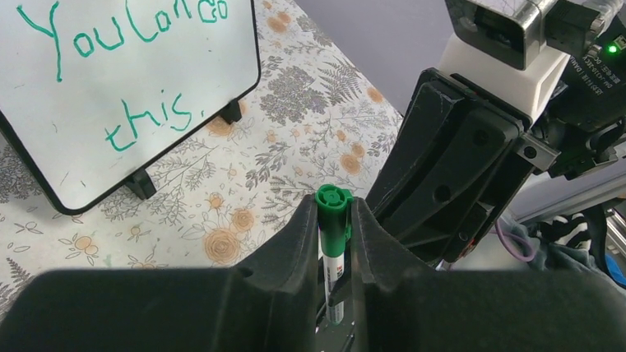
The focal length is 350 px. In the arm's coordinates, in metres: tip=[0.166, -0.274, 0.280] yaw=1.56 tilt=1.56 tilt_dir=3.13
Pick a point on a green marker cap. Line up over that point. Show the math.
Green marker cap: pixel (334, 197)
Spot straight below the gripper: (174, 333)
Error right in the image ≈ -0.009 m (measured parallel to the ground, though from here the point appears right of the landing spot)
Error up in the image ≈ -0.007 m (measured parallel to the ground, though from here the point appears above the landing spot)
Image right, in the arm's axes = (cos(yaw), sin(yaw)) = (cos(1.56), sin(1.56)) = (0.011, 1.000)
Image up, in the arm's axes = (-sin(yaw), cos(yaw)) = (-1.000, 0.011)
Move = error right × image right + error up × image up = -0.009 × (0.011, 1.000) + (-0.007) × (-1.000, 0.011) = (0.007, -0.009) m
Target = tip + move = (0.166, -0.274) + (0.007, -0.009) = (0.173, -0.283) m
Distance to move = √(0.007² + (-0.009)²) = 0.011 m
Lined up before the move (within 0.02 m)? 0.011 < 0.02, so yes
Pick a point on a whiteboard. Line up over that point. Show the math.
Whiteboard: pixel (126, 45)
Spot straight below the gripper: (174, 333)
Error right in the image ≈ -0.129 m
Error up in the image ≈ 0.190 m
Image right, in the arm's axes = (cos(yaw), sin(yaw)) = (cos(1.56), sin(1.56)) = (0.011, 1.000)
Image up, in the arm's axes = (-sin(yaw), cos(yaw)) = (-1.000, 0.011)
Move = error right × image right + error up × image up = -0.129 × (0.011, 1.000) + 0.190 × (-1.000, 0.011) = (-0.191, -0.127) m
Target = tip + move = (0.166, -0.274) + (-0.191, -0.127) = (-0.025, -0.401) m
Distance to move = √((-0.191)² + (-0.127)²) = 0.229 m
Lined up before the move (within 0.02 m)? 0.229 ≥ 0.02, so no
